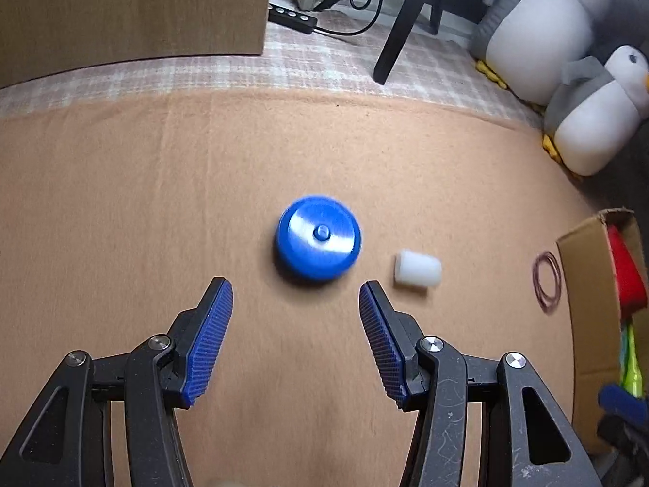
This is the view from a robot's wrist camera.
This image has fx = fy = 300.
Question: Would a gripper moving from the small white cap at column 416, row 270 to the round blue tape measure need to go rightward in the frame?
Answer: no

Question: Would the left-right distance between the small white cap at column 416, row 270 and the round blue tape measure start shrinking if the small white cap at column 416, row 270 rolled toward the right of the picture?
Answer: no

